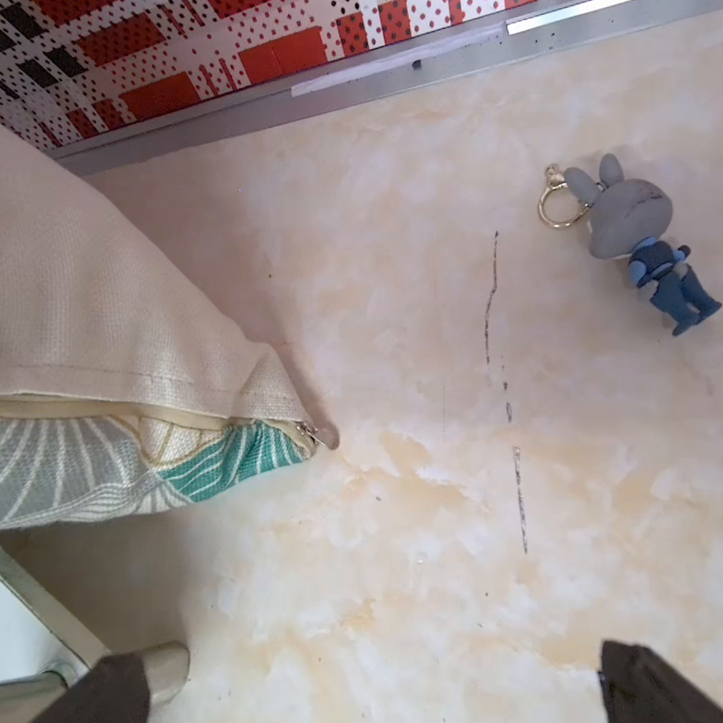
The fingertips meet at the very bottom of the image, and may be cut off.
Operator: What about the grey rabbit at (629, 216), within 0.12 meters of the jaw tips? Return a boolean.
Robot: false
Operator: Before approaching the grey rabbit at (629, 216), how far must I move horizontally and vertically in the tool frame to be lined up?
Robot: 0.103 meters to the right, 0.062 meters up
